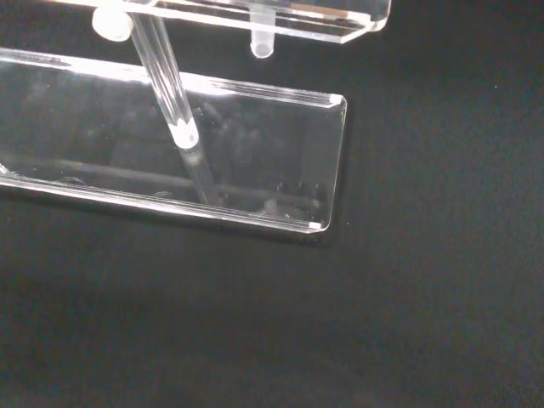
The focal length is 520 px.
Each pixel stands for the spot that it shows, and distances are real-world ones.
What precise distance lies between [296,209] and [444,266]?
0.095m

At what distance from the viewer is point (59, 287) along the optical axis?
0.309 m

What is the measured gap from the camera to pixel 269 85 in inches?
14.05

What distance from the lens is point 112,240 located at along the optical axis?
31.9cm

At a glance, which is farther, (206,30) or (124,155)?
(206,30)

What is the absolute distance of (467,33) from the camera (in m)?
0.371

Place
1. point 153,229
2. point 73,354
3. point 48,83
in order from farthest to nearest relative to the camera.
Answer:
point 48,83
point 153,229
point 73,354

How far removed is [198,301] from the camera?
305 mm

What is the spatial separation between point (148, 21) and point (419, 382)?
0.758 ft

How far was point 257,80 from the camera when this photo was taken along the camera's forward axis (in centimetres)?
35.9

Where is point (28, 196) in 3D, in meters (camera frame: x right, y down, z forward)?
(-0.154, -0.005, 0.329)

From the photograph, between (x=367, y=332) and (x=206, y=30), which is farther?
(x=206, y=30)

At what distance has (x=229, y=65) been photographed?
36.3 centimetres

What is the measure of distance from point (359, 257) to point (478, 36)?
0.186 meters

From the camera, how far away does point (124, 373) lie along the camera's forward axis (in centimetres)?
29.2

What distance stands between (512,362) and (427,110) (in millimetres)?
165

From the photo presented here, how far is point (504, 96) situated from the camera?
35.2 cm

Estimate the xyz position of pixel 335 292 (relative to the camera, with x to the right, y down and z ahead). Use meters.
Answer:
(0.036, 0.052, 0.306)

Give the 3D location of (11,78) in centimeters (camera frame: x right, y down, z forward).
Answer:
(-18.0, -8.7, 35.9)

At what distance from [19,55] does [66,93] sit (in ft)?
0.158

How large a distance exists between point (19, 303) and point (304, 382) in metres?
0.171

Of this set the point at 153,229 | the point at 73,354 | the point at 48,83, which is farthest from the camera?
the point at 48,83
